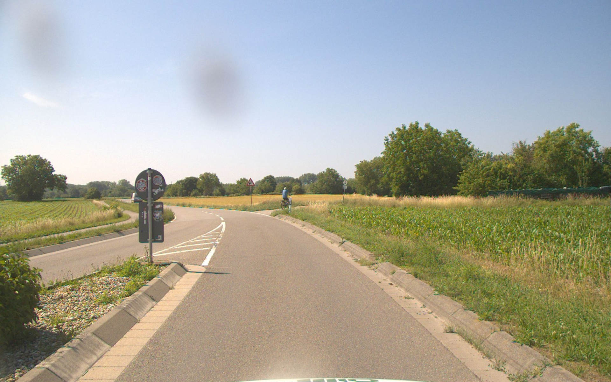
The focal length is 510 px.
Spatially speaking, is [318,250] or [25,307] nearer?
[25,307]

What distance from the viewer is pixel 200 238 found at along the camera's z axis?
16.9 meters

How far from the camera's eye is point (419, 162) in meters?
67.7

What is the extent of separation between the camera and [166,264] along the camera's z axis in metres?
9.68

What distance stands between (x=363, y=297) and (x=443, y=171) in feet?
207

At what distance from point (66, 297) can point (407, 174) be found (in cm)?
6533

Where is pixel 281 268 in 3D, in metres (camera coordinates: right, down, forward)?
(-0.57, 1.49, 10.00)

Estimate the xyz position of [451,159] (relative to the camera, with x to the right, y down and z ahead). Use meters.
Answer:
(19.56, -3.78, 71.34)

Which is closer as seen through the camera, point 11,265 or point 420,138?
point 11,265

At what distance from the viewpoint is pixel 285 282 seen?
854 centimetres

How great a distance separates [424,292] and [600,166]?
222 feet

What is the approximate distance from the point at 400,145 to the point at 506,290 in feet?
206

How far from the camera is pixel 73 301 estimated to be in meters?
6.81

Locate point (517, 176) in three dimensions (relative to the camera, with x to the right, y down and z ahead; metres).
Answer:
(26.89, -1.41, 66.57)

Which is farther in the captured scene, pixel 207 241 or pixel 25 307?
pixel 207 241

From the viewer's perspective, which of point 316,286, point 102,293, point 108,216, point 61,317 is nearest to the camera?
point 61,317

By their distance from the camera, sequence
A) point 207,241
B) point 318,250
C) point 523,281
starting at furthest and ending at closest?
point 207,241
point 318,250
point 523,281

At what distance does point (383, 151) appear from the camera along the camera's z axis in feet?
245

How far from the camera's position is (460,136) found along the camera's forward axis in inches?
2816

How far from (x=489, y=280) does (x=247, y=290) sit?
360 cm

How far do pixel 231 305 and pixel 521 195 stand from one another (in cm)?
4758

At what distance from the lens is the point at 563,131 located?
227 feet

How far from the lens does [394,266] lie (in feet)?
30.9
